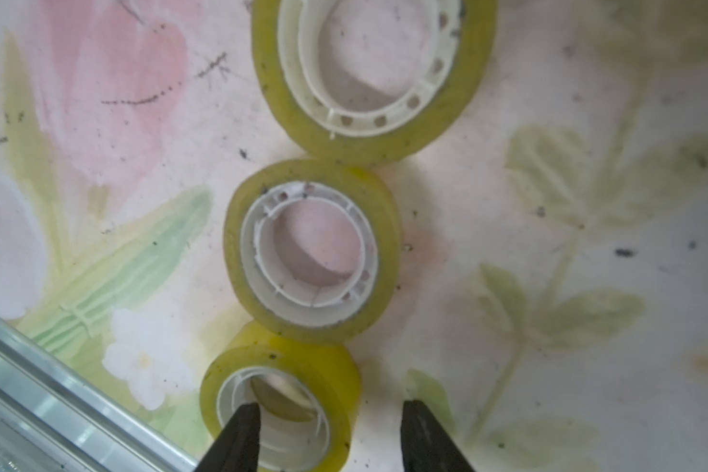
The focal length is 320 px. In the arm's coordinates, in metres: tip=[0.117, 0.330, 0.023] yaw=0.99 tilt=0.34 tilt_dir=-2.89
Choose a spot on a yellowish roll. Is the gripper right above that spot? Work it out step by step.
Yellowish roll: pixel (305, 431)
Going straight down, the gripper lands at: (329, 422)
Offset right in the picture ≈ -0.009 m
Offset up in the picture ≈ -0.010 m
Picture right, in the arm's axes = (cos(yaw), sin(yaw)) = (cos(0.99), sin(0.99)) = (0.549, 0.836)
Picture up, in the arm's axes = (-sin(yaw), cos(yaw)) = (-0.836, 0.549)
Move = offset right × picture right + offset up × picture up = -0.009 × (0.549, 0.836) + (-0.010) × (-0.836, 0.549) = (0.003, -0.013) m
Goal = tip + move = (0.117, 0.330) + (0.003, -0.013) = (0.120, 0.317) m
Distance to move = √(0.003² + (-0.013)²) = 0.013 m
Lined up (within 0.02 m)? 0.013 < 0.02, so yes
